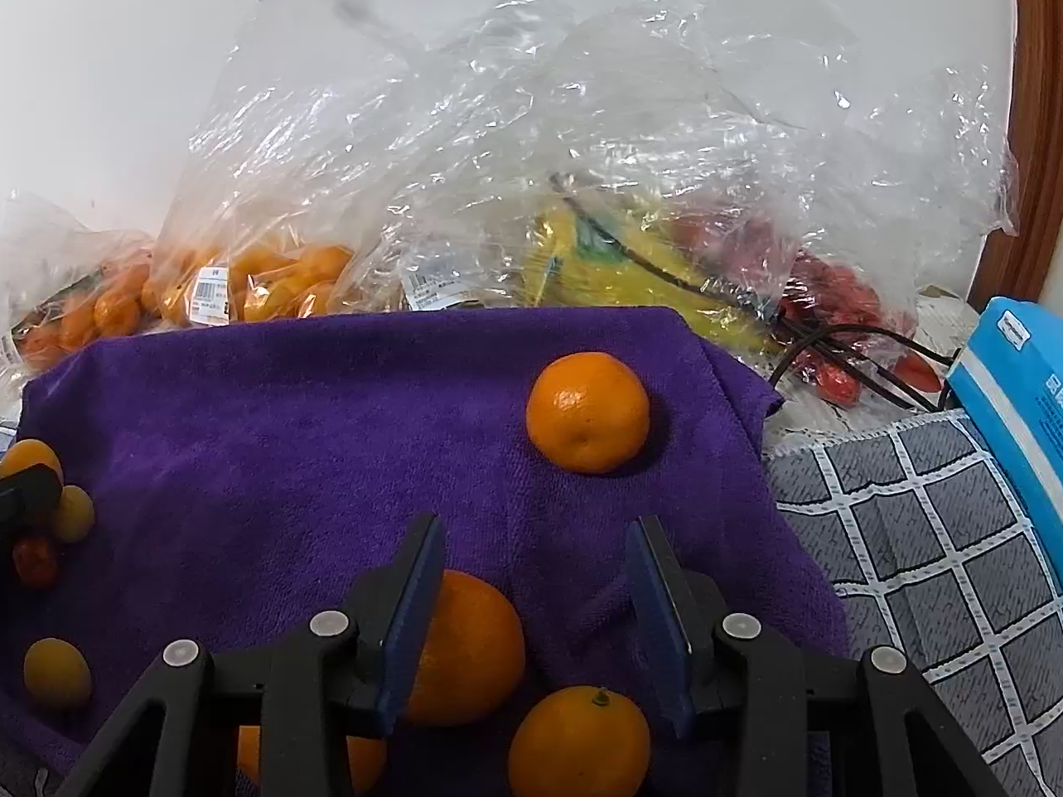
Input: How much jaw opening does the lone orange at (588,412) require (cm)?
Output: 4.2 centimetres
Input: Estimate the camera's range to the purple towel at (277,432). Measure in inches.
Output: 8.1 inches
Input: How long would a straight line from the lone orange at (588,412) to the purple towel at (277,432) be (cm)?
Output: 13.9 centimetres
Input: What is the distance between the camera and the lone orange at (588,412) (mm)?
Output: 161 millimetres
